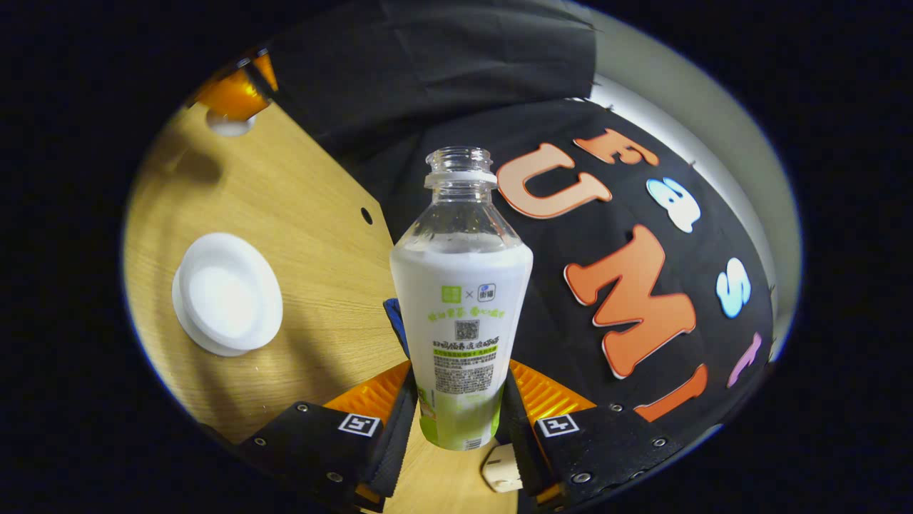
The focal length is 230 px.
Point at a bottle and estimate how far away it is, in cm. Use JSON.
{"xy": [461, 258], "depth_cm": 7.5}
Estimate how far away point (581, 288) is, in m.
0.484
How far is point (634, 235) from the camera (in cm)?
48.4
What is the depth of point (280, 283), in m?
0.223
